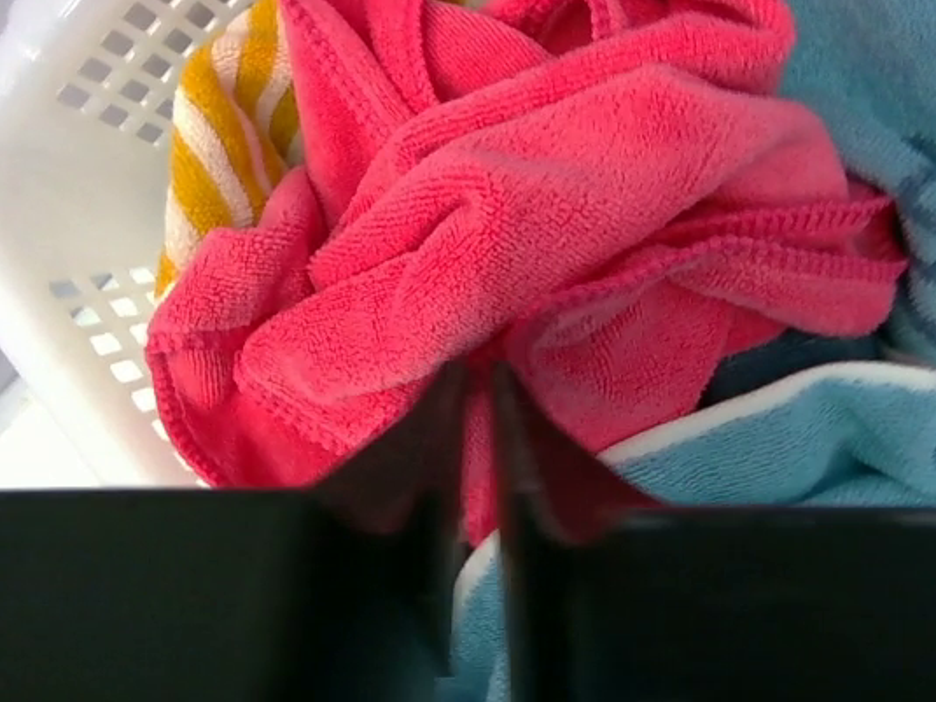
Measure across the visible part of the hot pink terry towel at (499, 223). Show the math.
True span ≈ 15.6 cm
Opposite edges: (291, 171), (881, 320)
Span in pixels = √((881 − 291)² + (320 − 171)²) = 609 px
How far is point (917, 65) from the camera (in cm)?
15.2
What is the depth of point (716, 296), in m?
0.147
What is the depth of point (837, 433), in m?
0.166
